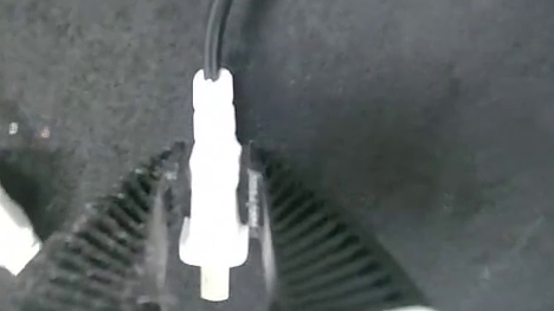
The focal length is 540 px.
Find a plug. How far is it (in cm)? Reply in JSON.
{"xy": [214, 116], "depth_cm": 11.2}
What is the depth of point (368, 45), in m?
0.11
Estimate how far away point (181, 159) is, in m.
0.12
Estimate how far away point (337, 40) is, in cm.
11.3
